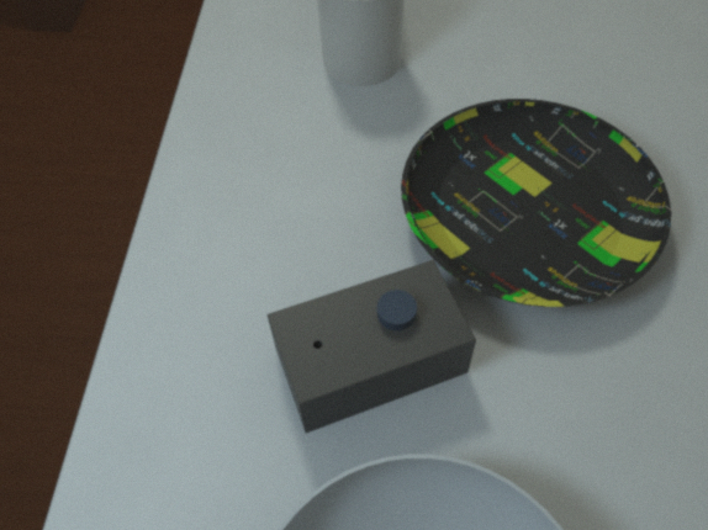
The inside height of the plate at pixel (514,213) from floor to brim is 1.7 centimetres.
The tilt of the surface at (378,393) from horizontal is 90 deg.
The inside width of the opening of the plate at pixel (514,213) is 16.2 centimetres.
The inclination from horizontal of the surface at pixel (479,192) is 0 deg.
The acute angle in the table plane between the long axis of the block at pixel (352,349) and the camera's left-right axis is 20 deg.
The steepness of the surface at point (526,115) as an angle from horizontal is 40 deg.
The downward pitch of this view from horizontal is 56 deg.
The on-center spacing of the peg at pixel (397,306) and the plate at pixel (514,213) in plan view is 13.3 centimetres.
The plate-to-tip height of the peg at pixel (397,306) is 0.7 centimetres.
